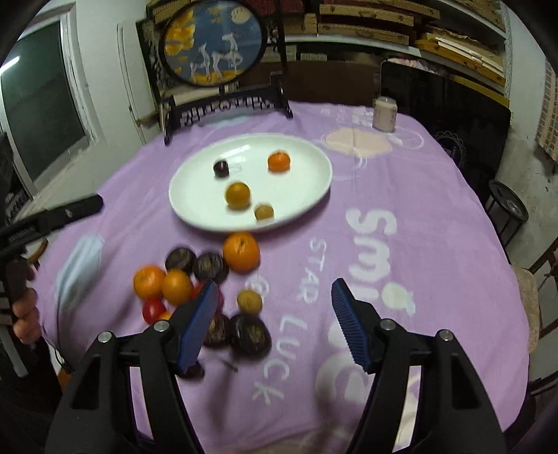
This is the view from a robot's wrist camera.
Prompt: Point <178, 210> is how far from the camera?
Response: Roughly 0.268 m from the viewpoint.

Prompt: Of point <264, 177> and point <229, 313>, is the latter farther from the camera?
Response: No.

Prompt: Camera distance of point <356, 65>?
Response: It's about 0.873 m away.

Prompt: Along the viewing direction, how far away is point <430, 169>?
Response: I'd say 0.338 m.

